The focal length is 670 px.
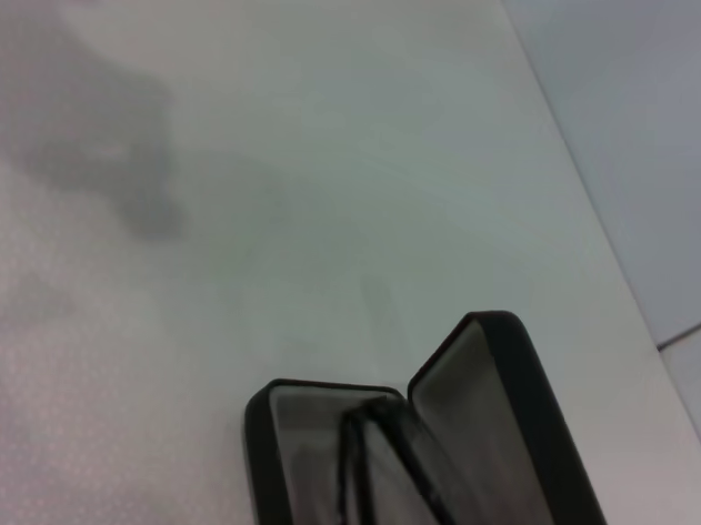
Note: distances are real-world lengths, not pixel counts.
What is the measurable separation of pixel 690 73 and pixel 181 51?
30.8 centimetres

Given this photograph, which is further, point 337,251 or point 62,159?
point 337,251

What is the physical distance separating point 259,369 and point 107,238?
7.0cm

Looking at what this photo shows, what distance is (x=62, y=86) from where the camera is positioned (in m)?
0.26

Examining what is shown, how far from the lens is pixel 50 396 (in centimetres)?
19.7

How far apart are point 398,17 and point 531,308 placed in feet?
0.75

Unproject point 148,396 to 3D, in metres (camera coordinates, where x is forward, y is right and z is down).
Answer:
(0.214, -0.064, 0.042)

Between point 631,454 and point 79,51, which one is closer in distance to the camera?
point 79,51

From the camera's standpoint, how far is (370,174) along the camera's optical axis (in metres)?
0.35

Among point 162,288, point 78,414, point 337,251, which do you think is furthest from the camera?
point 337,251

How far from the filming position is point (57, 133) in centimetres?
24.6

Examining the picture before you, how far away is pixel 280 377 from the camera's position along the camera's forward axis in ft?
0.81

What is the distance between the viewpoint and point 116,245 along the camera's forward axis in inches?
9.29

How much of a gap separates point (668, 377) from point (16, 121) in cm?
36.6

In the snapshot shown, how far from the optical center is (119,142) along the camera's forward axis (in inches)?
10.27

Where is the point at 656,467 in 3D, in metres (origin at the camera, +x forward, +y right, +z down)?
(0.356, 0.161, 0.108)

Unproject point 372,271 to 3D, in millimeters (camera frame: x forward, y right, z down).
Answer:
(307, 10, 4)

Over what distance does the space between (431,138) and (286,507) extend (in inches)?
10.24

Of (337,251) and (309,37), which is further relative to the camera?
(309,37)

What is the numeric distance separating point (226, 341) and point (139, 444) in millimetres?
49

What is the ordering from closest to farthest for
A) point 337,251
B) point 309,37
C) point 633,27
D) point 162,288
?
point 162,288 < point 337,251 < point 309,37 < point 633,27

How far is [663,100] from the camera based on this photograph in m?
0.43

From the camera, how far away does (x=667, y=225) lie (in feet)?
1.36
